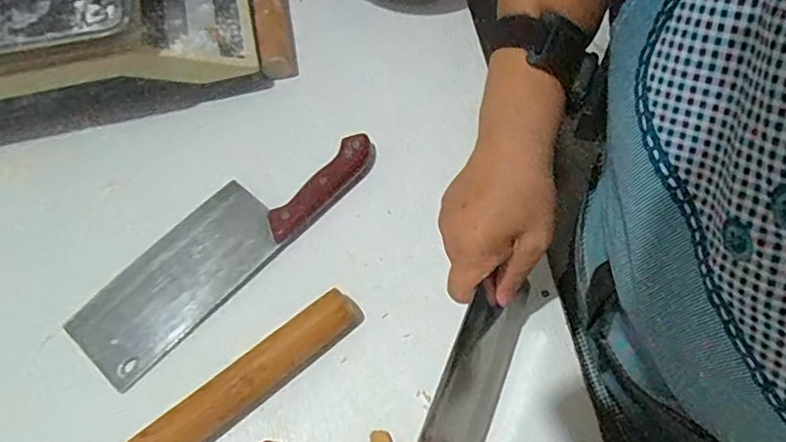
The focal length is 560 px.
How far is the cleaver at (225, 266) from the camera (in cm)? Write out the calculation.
Endpoints: (95, 367), (355, 134)
True size ≈ 30.1 cm
Size in the image = √((355 - 95)² + (367 - 134)²) = 349 px
Distance = focal length × true size / size in the image = 560 × 30.1 / 349 = 48.3 cm
